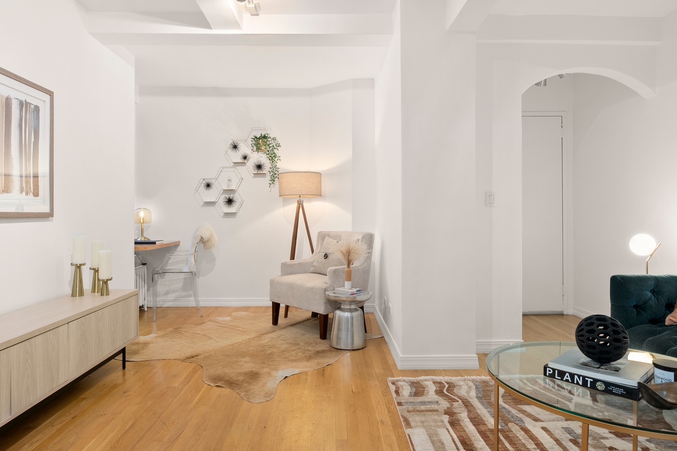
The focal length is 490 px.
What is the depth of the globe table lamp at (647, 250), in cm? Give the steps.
Opposite edges: (658, 243), (645, 274)
Actual span ~ 25.1 cm
Span in pixels = sqrt((658 - 645)**2 + (274 - 243)**2) = 34 px
Depth = focal length * actual span / span in pixels = 490 * 25.1 / 34 = 361.7 cm
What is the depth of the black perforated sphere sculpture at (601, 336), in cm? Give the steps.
Opposite edges: (575, 338), (629, 338)
Actual span ~ 20.9 cm
Span in pixels = 629 - 575 = 54 px
Depth = focal length * actual span / span in pixels = 490 * 20.9 / 54 = 189.6 cm
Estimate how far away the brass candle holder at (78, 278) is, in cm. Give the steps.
Opposite edges: (76, 264), (77, 296)
Actual span ~ 21.9 cm
Span in pixels = sqrt((77 - 76)**2 + (296 - 264)**2) = 32 px
Depth = focal length * actual span / span in pixels = 490 * 21.9 / 32 = 335.3 cm
